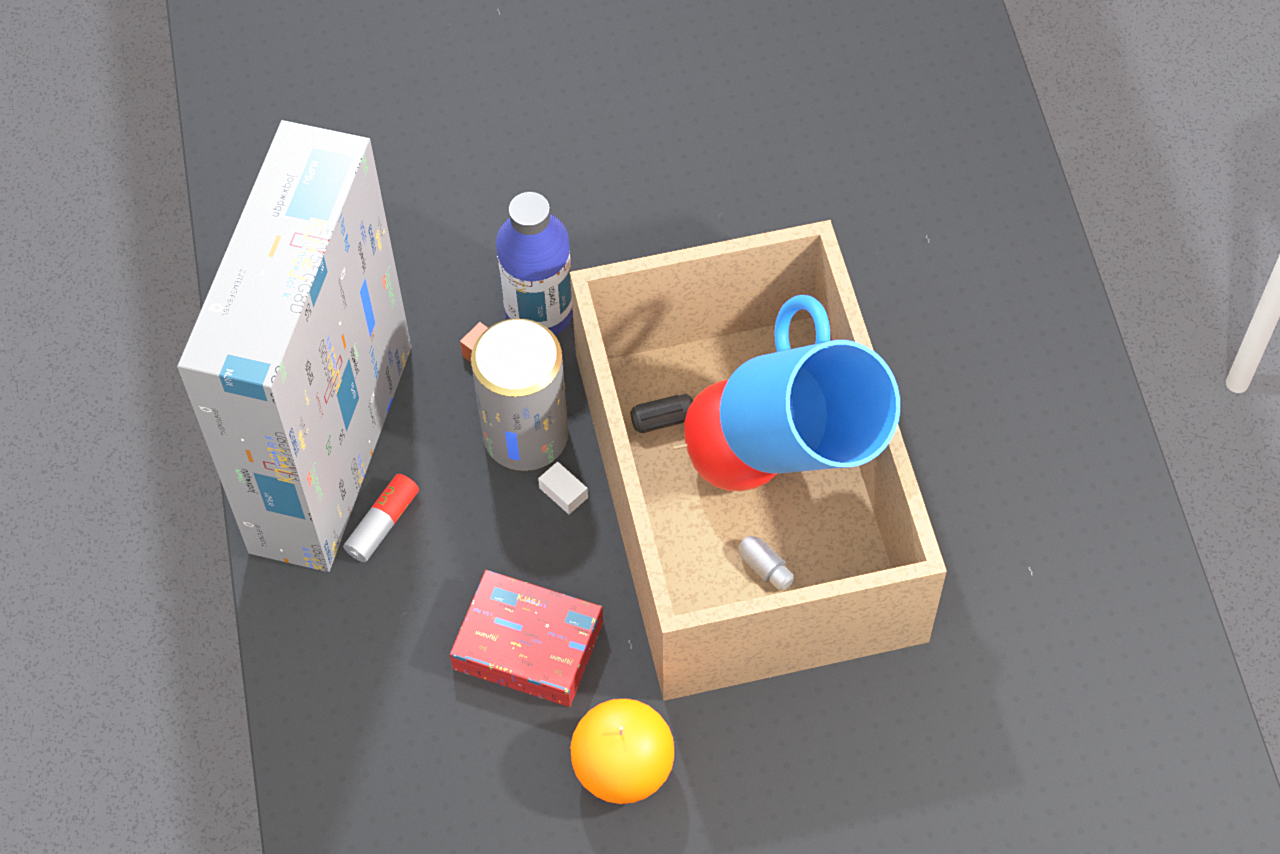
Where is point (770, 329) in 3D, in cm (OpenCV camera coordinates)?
(10.3, -7.7, 175.6)

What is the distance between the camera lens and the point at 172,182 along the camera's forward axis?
292.1 cm

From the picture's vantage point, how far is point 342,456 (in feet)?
5.330

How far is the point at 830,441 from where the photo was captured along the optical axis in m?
1.619

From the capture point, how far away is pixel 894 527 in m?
1.610

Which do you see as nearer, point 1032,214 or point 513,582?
point 513,582

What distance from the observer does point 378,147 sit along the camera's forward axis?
6.075 feet

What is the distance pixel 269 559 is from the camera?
166.6cm

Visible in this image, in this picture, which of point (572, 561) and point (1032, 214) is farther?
point (1032, 214)

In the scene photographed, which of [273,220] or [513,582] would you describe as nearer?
[273,220]

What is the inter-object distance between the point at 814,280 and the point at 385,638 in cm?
42.7

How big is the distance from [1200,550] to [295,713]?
138.2 cm

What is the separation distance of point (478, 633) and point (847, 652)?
26.8cm

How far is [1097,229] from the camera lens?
2865mm

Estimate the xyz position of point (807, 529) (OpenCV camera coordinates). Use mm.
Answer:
(126, 77, 1669)

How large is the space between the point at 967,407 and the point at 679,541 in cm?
25.3

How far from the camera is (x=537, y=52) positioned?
189.8 centimetres
